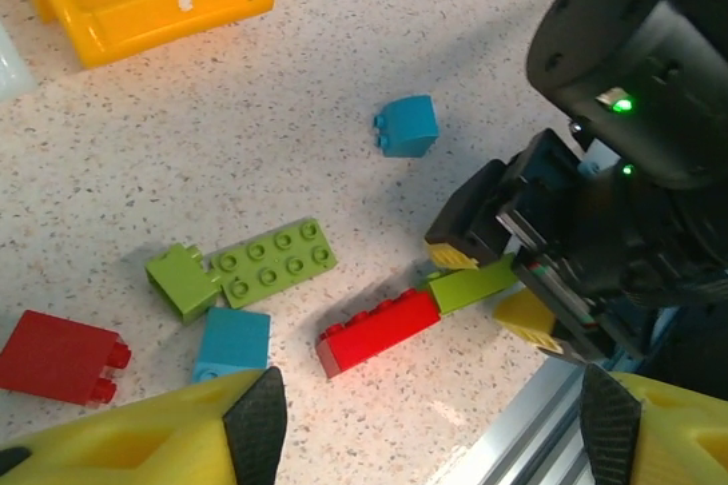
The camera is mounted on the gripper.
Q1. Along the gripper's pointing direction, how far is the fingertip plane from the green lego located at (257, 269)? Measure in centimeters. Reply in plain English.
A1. Roughly 17.0 centimetres.

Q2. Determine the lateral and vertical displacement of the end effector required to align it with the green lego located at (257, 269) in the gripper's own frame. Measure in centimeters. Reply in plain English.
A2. Go 9.8 centimetres left and 8.7 centimetres down.

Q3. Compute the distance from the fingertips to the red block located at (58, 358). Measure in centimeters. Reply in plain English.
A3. I'd put it at 20.3 centimetres.

